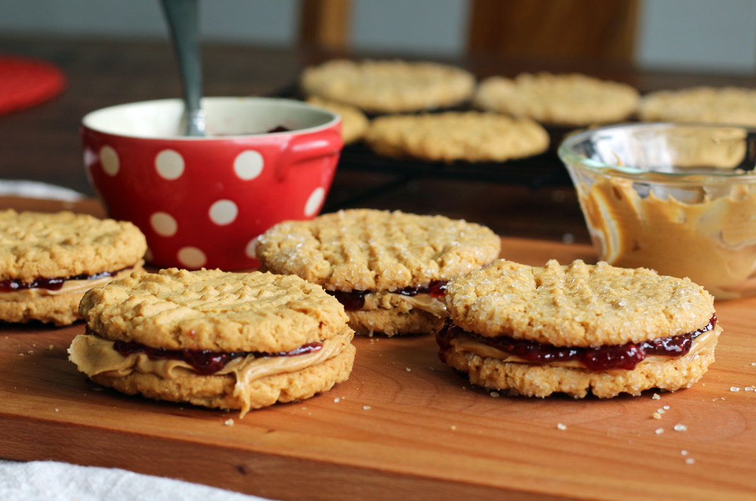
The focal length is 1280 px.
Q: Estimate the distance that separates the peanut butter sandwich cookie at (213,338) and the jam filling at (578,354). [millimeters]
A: 92 millimeters
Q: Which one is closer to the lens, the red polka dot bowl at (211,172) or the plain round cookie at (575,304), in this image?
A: The plain round cookie
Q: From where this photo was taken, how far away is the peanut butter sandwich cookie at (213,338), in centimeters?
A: 31.3 centimeters
